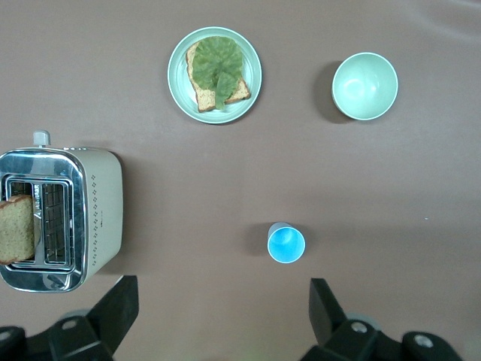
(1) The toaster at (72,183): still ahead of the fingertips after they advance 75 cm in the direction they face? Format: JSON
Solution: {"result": false}
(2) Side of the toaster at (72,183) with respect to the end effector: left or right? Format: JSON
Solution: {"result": "left"}
